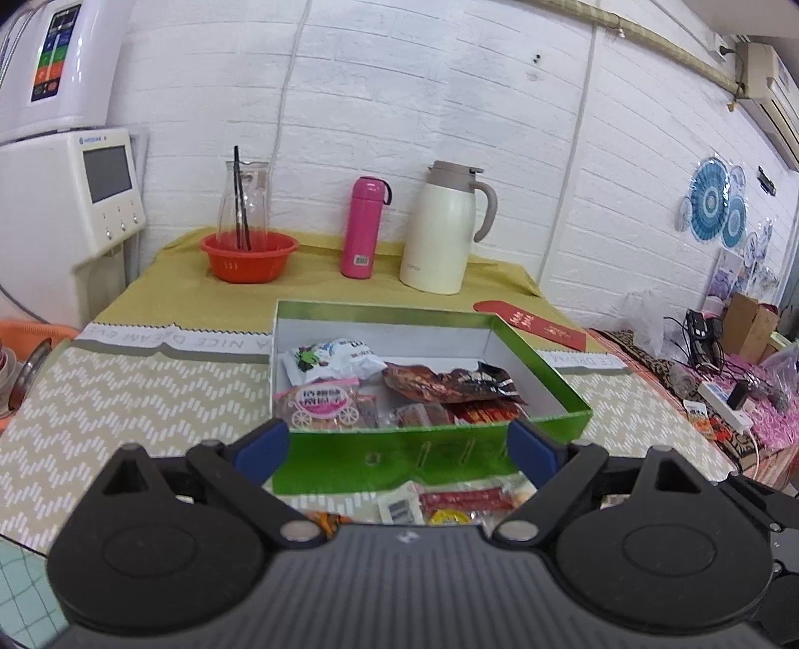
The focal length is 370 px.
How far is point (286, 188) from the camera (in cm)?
68.6
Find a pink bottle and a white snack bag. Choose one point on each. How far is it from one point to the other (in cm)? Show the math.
Pink bottle: at (367, 203), depth ≈ 67.1 cm
White snack bag: at (337, 359), depth ≈ 37.6 cm
Gap across the image ≈ 27.0 cm
Depth gap = 67.1 - 37.6 = 29.5 cm
Total distance = √(gap across the image² + depth gap²) = √(27.0² + 29.5²) = 40.0 cm
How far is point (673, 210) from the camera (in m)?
0.923
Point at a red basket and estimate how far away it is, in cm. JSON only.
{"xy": [262, 264], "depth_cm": 57.7}
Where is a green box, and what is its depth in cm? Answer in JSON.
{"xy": [370, 461], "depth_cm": 25.3}
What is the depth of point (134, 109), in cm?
50.2
